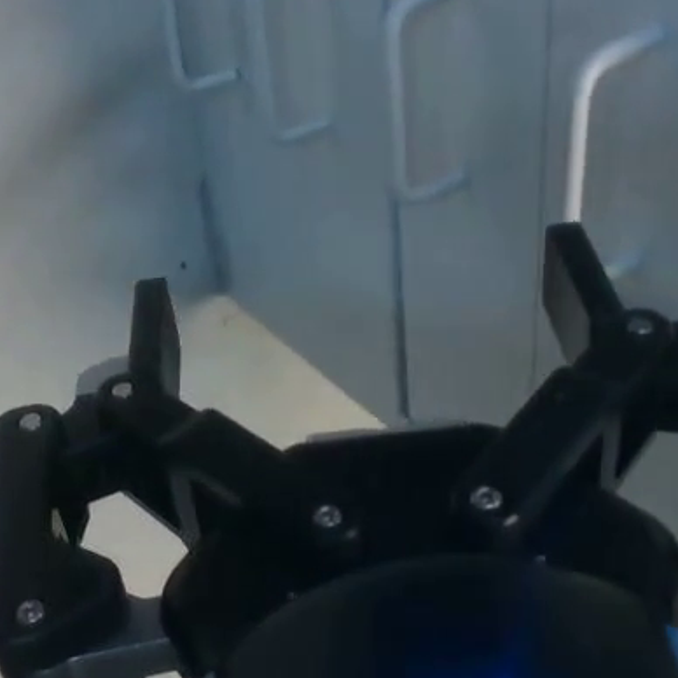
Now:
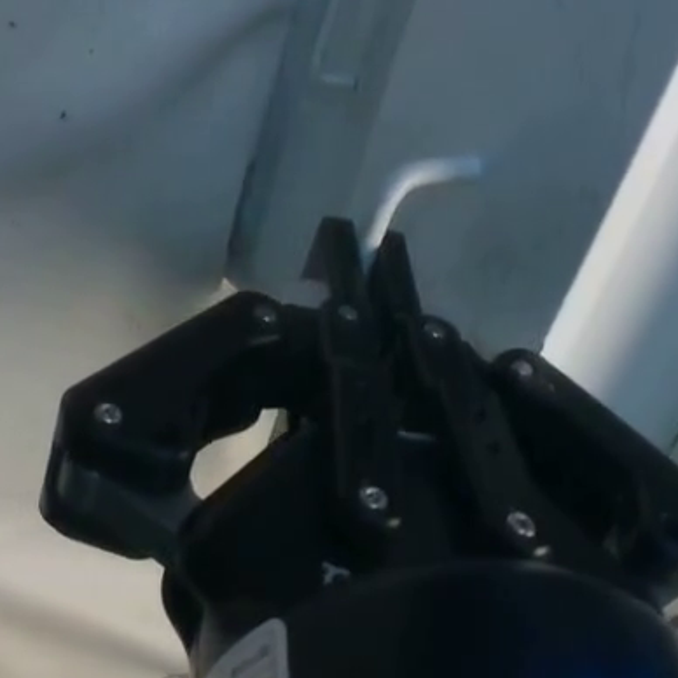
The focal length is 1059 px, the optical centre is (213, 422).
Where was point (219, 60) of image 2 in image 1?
[82, 98]
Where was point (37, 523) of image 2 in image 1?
hidden
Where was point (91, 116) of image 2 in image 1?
out of view
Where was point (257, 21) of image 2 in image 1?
[110, 45]
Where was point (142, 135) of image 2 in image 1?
[29, 198]
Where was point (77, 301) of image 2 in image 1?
[34, 376]
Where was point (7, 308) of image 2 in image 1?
out of view
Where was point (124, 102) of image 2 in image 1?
out of view
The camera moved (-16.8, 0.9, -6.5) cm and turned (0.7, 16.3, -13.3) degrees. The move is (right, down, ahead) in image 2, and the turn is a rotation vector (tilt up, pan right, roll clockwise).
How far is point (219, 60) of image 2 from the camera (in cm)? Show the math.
Match in image 1: (82, 98)
Lens distortion: small
Without the rotation = (82, 98) rotated by (-0.7, -16.3, 13.3) degrees = (-155, 31)
Parallax in x = -155 - 219 = -374 px
Pixels from centre = -155 - 213 = -368 px
Depth = (focal length * move right - pixels from centre * move ahead) / parallax = (1059 * (-16.8) - (-368) * (-6.5)) / (-374) = (-17791.2 - 2392) / (-374) = -20183.2 / (-374) = 54.0 cm
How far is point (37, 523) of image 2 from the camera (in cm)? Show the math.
Match in image 1: hidden, so can't triangulate
Estimated depth ~ 68.5 cm
